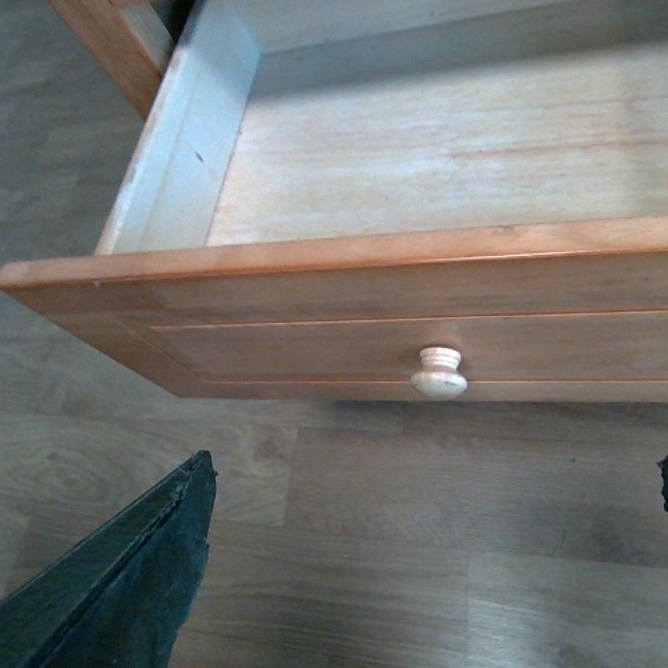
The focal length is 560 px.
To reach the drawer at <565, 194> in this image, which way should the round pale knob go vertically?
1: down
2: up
2
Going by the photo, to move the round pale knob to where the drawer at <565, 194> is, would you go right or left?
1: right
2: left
1
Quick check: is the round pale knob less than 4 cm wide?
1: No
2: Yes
2
